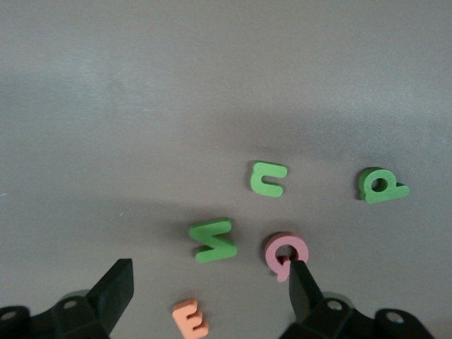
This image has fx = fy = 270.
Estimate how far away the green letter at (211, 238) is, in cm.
21.5
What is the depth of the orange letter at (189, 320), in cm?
20.5
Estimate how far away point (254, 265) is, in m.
0.218
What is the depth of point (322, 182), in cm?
20.4
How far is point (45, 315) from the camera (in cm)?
10.6
